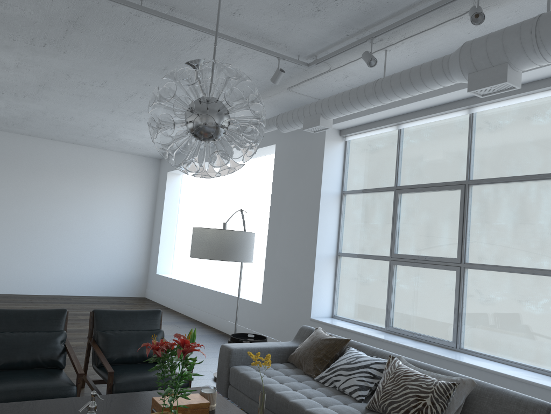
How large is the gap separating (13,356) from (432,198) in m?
15.4

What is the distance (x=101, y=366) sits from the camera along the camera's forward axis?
399cm

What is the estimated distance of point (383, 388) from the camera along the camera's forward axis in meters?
2.98

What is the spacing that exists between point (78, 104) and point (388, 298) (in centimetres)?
520

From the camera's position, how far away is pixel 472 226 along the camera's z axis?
16768 millimetres

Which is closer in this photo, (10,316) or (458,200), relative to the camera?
(10,316)

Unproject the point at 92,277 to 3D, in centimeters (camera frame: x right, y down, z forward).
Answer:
(-398, 153, 1041)

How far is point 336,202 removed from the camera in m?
5.96

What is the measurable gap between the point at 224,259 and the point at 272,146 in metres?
4.22

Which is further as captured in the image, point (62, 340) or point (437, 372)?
point (62, 340)

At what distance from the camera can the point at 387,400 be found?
290 centimetres

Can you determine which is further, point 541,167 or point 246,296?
point 541,167

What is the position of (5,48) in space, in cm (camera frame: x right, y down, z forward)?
(-287, -168, 506)

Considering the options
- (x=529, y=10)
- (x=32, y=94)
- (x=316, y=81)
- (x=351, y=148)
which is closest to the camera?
(x=529, y=10)

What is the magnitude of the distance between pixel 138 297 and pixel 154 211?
6.57 ft

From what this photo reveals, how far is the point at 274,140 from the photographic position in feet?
22.8

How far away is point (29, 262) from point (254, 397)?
7944 mm

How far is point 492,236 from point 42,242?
1461 centimetres

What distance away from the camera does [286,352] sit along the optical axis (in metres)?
4.18

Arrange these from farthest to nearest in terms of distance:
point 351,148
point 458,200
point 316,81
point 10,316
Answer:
point 458,200 → point 351,148 → point 316,81 → point 10,316

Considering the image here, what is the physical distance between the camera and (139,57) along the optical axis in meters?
4.99

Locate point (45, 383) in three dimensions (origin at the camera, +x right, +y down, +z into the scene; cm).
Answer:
(-158, 121, 328)

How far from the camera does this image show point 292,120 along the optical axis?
5.27m
